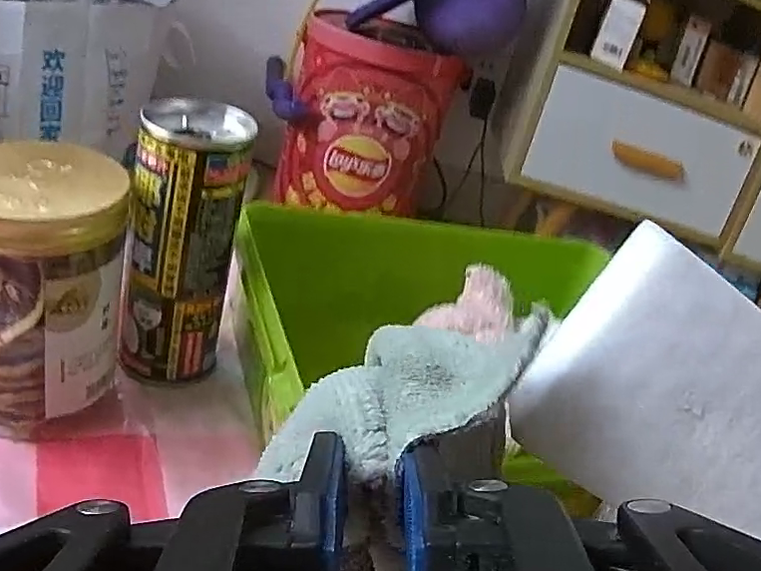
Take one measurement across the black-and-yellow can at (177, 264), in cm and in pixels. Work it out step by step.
Physical span ≈ 13.6 cm
Endpoints: (160, 381), (202, 100)
Span in pixels = √((202 − 160)² + (381 − 100)²) = 284 px
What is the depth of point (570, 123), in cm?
106.9
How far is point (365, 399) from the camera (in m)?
0.139
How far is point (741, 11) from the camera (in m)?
1.125
